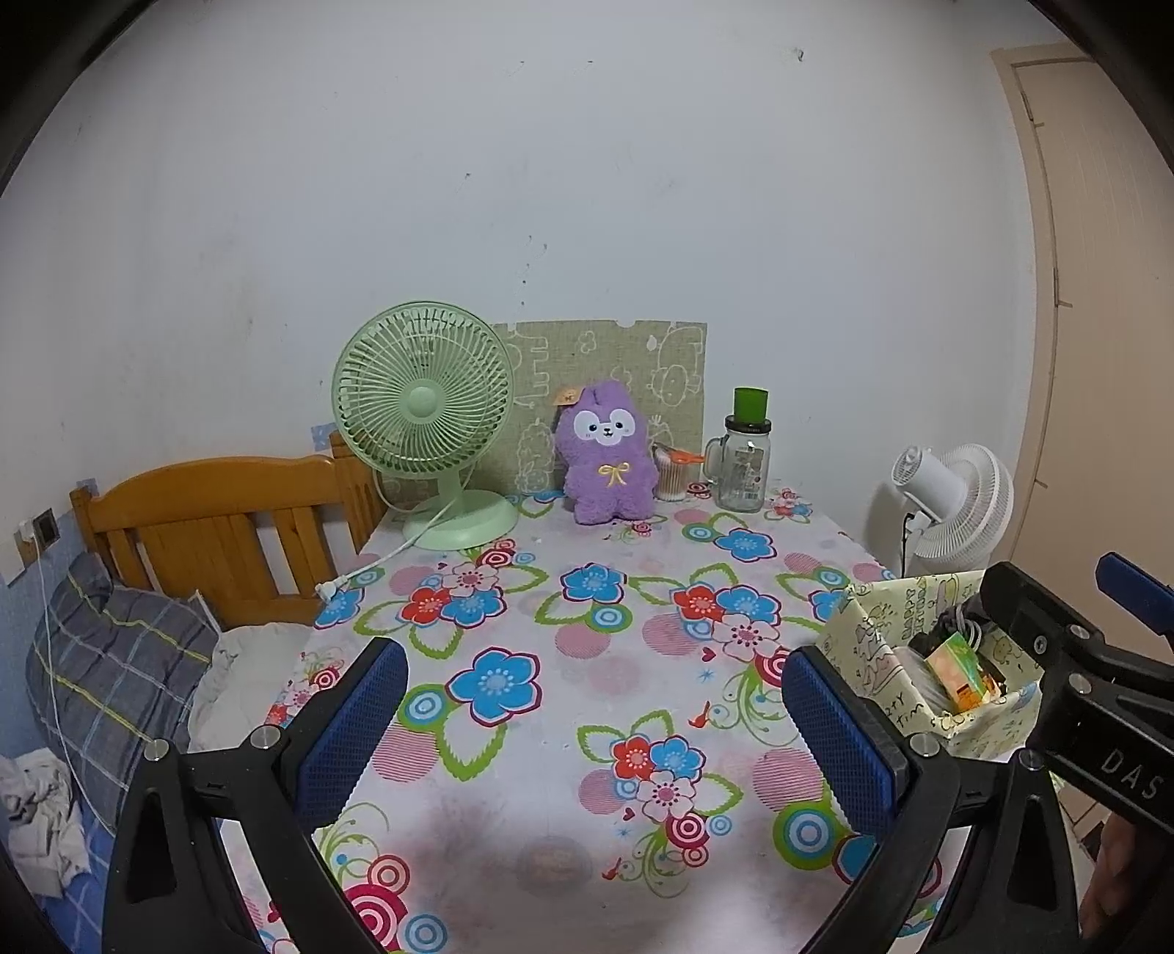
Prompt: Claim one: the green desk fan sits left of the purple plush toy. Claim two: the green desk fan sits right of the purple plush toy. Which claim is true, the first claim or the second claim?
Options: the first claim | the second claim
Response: the first claim

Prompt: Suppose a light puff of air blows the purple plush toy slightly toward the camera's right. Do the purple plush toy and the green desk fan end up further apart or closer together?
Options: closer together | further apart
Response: further apart

